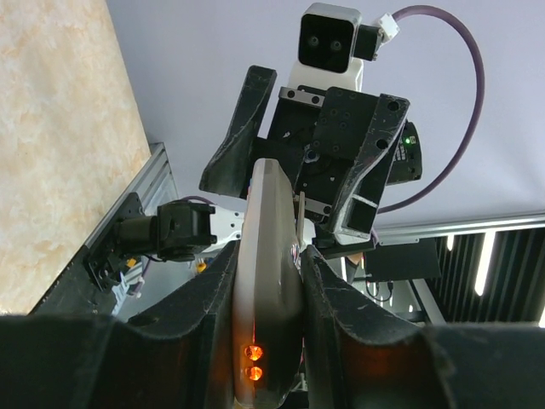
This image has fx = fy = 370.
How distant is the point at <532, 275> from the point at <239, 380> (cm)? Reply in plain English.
I get 326.8 cm.
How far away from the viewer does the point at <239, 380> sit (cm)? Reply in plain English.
I'd say 10.6 cm.
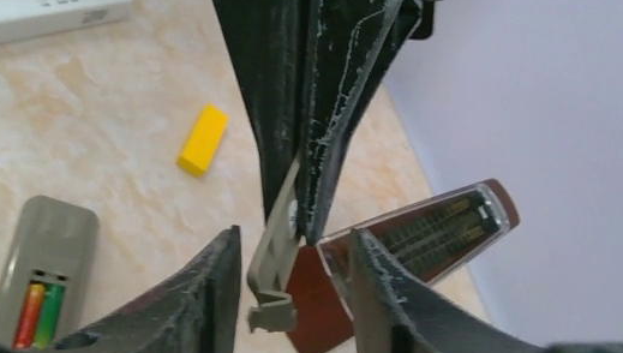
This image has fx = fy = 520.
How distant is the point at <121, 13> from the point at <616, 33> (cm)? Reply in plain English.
I get 52.5 cm.
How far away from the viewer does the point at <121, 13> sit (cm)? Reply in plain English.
I'd say 47.2 cm.
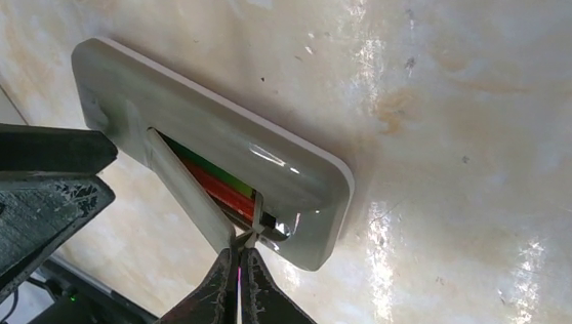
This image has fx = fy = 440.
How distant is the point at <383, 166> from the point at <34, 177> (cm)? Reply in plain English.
I get 11.4 cm.
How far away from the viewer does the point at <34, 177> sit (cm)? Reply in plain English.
I'd say 14.1 cm.
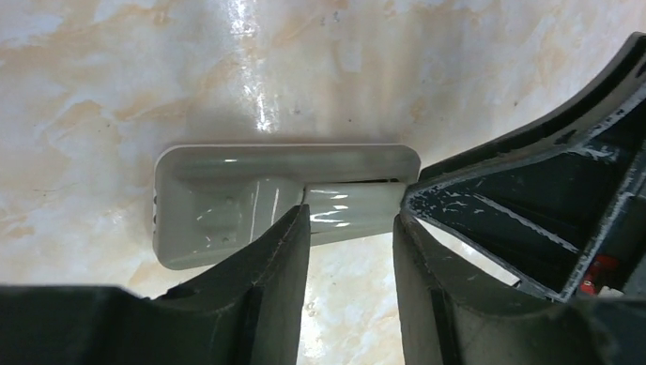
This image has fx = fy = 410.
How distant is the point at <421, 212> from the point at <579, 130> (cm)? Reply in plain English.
I get 7.8 cm.
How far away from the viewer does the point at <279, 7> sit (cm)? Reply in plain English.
I'd say 16.2 cm.
